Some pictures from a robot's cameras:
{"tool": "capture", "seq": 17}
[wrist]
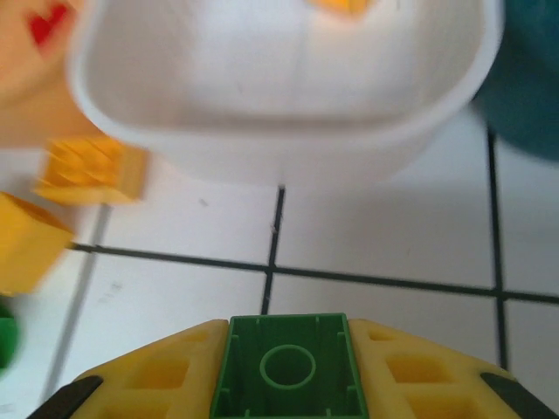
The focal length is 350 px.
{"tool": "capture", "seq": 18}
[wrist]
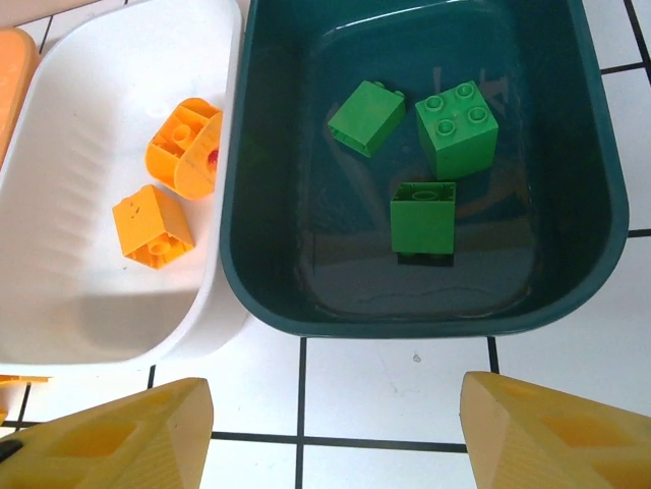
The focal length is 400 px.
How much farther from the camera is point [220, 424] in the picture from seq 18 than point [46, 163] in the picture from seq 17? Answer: 1.7 inches
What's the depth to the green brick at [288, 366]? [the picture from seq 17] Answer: About 3.2 inches
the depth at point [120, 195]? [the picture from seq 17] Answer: About 7.0 inches
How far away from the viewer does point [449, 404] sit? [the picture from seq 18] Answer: About 7.7 inches
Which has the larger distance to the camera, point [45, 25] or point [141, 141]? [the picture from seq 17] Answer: Point [45, 25]
